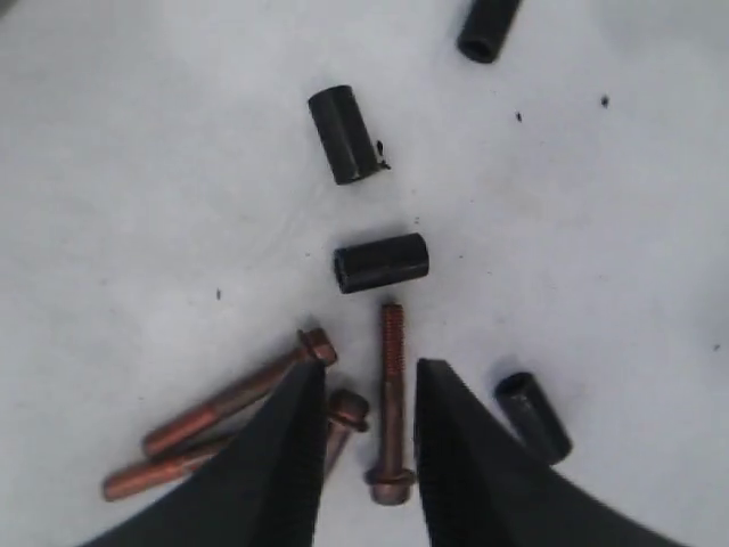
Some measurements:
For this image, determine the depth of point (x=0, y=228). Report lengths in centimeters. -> About 17.5cm from the camera.
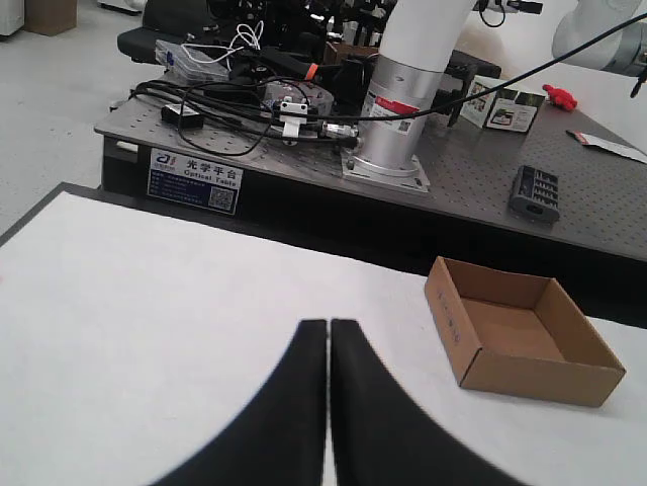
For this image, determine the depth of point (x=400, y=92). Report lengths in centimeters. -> About 42.4cm from the camera.
